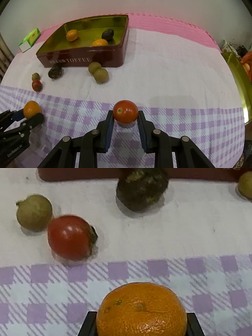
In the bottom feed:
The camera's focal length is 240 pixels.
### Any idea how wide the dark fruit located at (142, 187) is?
3.8 cm.

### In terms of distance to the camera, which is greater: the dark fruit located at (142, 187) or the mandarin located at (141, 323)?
The dark fruit.

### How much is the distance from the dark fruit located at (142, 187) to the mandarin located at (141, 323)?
9.4 cm.

